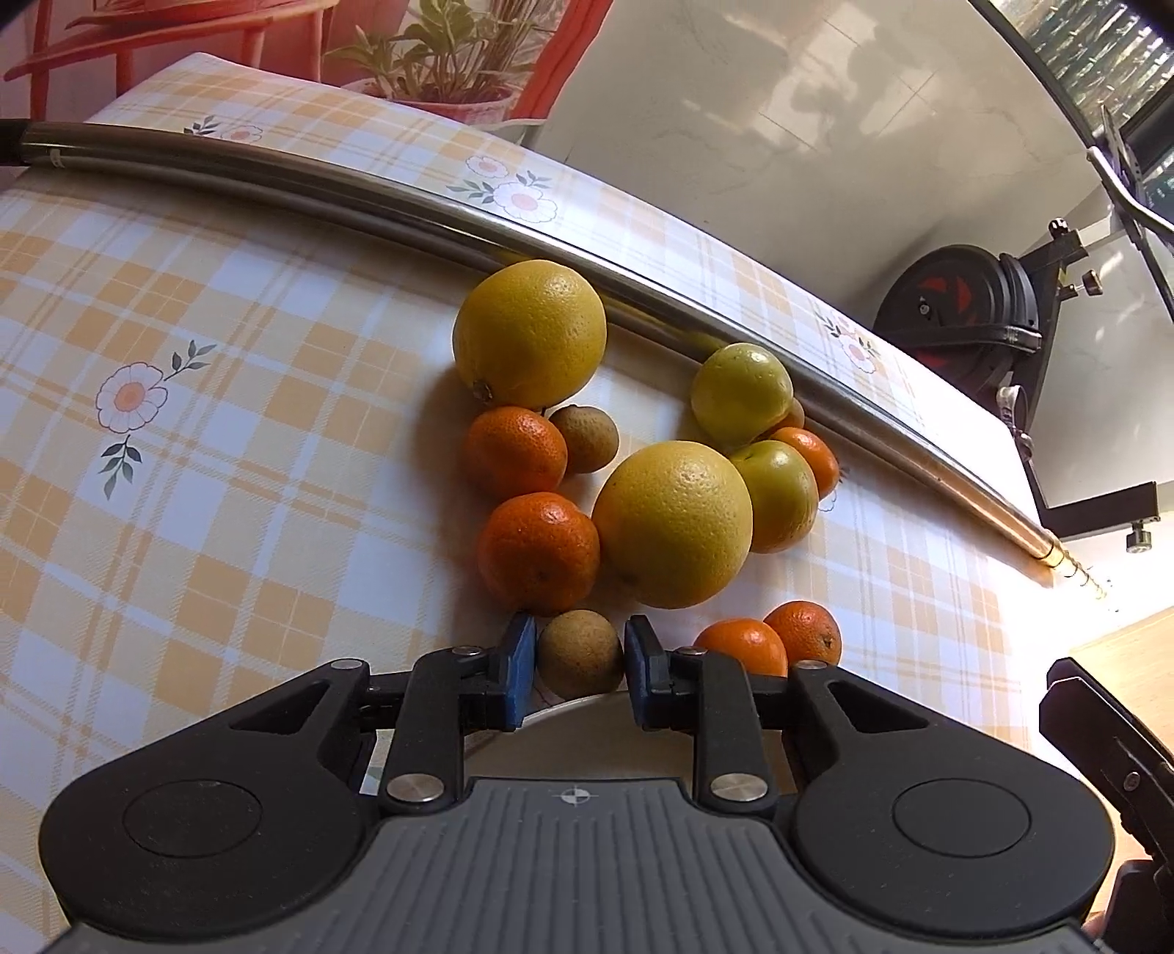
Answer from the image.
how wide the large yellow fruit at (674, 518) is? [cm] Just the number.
5.2
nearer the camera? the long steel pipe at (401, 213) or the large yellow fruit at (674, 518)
large yellow fruit
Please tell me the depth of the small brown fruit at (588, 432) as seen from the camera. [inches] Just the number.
7.9
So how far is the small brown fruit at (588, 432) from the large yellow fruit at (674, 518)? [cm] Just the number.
5.2
